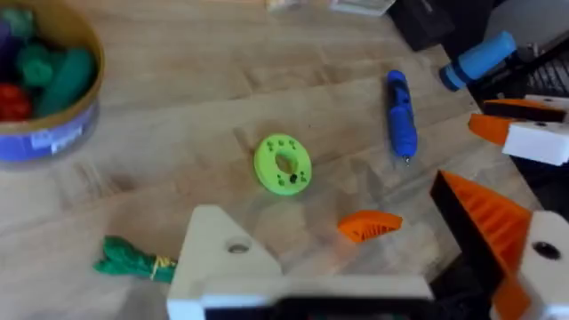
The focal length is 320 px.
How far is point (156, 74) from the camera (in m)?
0.429
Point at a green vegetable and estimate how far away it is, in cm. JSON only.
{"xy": [129, 260], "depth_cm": 31.2}
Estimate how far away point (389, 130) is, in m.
0.641
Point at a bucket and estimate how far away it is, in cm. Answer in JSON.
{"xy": [53, 138], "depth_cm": 28.3}
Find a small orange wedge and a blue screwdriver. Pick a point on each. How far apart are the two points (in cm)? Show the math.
Small orange wedge: at (369, 225), depth ≈ 44.4 cm
Blue screwdriver: at (401, 113), depth ≈ 62.6 cm
Offset in the image plane ≈ 21.3 cm
Depth offset = 62.6 − 44.4 = 18.2 cm
Distance = √(offset in the image plane² + depth offset²) = √(21.3² + 18.2²) = 28.0 cm
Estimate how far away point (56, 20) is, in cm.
31.2
